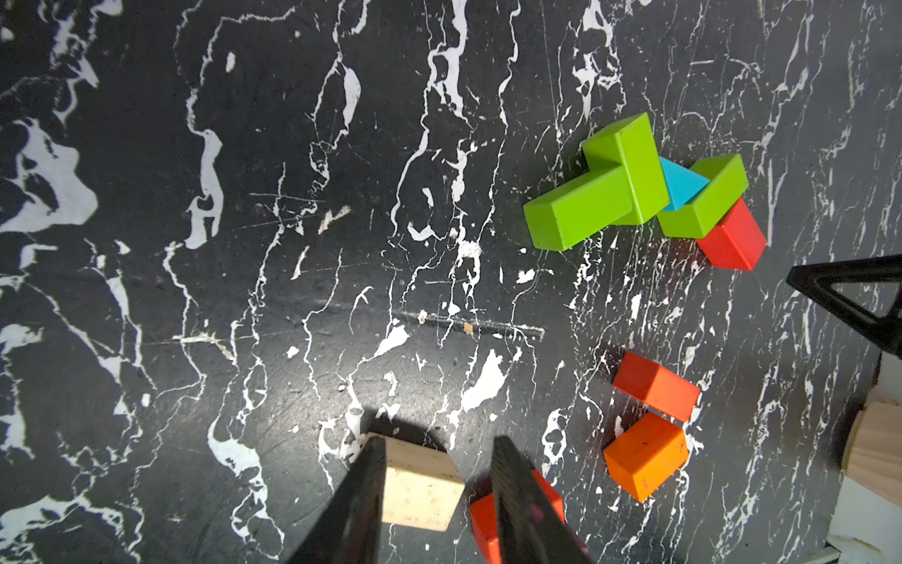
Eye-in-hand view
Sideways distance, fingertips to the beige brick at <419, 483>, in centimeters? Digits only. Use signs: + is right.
-1.3

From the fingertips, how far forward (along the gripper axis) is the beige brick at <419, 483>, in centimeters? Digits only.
4.6

